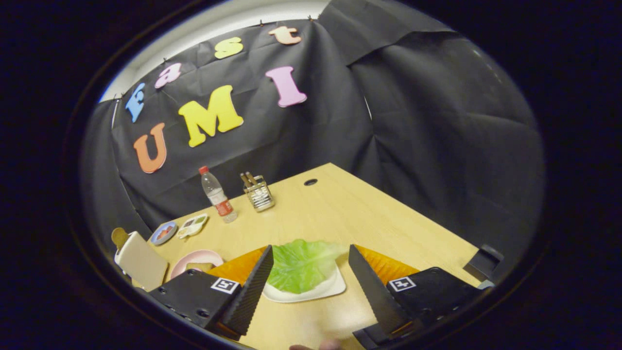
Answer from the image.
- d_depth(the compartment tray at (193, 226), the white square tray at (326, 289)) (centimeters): 30.1
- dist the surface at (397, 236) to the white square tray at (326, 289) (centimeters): 16.3
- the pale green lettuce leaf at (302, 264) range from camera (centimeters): 21.9
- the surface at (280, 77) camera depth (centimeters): 71.3
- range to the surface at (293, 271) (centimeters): 20.5
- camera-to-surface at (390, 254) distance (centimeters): 20.5
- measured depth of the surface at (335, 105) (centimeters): 84.0
